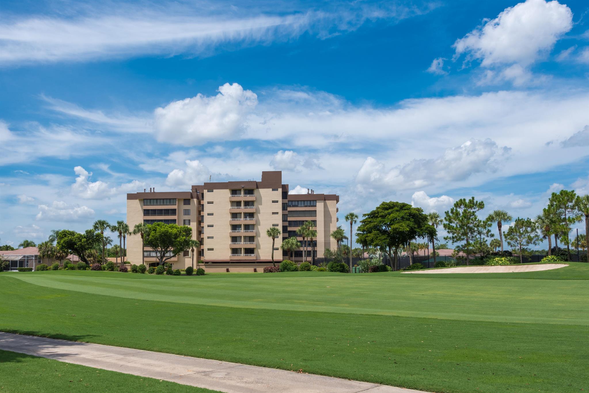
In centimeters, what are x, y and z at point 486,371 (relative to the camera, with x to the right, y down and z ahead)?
(427, 390, 1052)

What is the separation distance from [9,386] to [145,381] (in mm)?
2479

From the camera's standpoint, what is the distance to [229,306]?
25.8 meters

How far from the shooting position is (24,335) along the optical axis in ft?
52.2

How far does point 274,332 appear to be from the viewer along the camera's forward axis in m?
16.4

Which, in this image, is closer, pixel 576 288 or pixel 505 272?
pixel 576 288

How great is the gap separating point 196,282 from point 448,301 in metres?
28.8

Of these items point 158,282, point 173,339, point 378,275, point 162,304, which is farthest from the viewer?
point 378,275

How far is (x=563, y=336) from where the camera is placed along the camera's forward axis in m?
15.1

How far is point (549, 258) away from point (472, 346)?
6794 cm

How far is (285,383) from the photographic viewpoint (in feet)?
31.1

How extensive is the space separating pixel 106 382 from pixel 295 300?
22.0 metres

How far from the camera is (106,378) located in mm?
9749

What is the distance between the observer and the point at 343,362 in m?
11.5

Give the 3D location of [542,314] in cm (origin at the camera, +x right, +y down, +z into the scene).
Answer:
(1197, 570, 2274)

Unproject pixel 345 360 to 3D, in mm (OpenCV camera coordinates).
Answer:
(1272, 4077, 11709)

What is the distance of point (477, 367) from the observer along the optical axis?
10.8 meters

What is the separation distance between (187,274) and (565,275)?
5571cm

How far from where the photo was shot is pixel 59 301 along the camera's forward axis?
91.6 feet

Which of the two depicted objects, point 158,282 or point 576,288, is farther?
point 158,282

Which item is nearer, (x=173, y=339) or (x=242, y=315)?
(x=173, y=339)

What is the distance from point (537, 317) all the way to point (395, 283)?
79.7 feet

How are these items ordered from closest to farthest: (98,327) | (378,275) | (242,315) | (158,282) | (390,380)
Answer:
(390,380) < (98,327) < (242,315) < (158,282) < (378,275)
